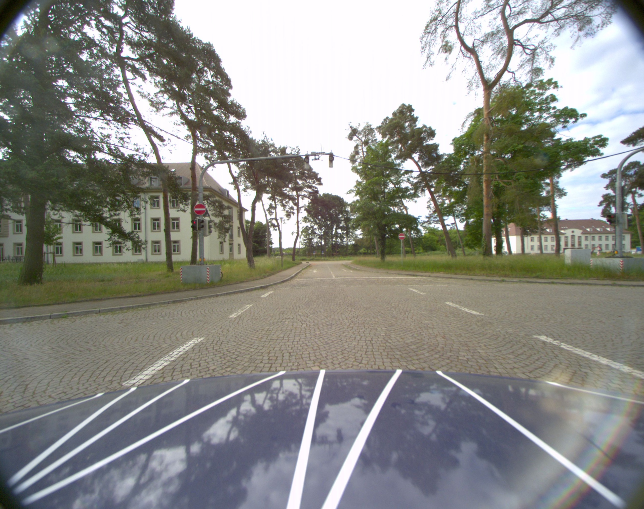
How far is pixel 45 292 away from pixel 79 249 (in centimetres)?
3619

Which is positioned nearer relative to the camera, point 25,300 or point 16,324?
point 16,324

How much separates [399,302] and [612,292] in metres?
9.51

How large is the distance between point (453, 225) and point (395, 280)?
54.2 metres

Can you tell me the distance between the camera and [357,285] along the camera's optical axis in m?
12.1

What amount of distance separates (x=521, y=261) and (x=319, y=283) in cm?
1285

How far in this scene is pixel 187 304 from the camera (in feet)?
27.8

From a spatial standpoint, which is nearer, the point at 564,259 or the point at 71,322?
the point at 71,322

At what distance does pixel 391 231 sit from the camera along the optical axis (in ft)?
81.4

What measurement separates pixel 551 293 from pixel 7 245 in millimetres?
63002

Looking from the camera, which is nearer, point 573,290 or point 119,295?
point 119,295

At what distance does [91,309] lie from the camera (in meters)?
7.50

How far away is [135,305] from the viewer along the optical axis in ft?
26.2

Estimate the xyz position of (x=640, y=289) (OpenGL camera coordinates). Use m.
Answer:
(14.16, -1.45, -10.09)

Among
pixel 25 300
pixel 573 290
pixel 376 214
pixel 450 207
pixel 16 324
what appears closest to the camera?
pixel 16 324

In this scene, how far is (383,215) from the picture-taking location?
77.6 feet

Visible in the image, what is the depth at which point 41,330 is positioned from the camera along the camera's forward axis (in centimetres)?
562

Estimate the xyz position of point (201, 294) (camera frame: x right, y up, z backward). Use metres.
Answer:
(-5.45, -1.66, -10.15)

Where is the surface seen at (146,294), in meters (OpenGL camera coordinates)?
(-7.35, -1.55, -9.41)

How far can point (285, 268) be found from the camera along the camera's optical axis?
23673 mm

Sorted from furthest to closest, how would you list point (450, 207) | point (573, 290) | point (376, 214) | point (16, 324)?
1. point (450, 207)
2. point (376, 214)
3. point (573, 290)
4. point (16, 324)

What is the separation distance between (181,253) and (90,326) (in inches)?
1297

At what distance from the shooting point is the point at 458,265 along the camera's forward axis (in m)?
16.3
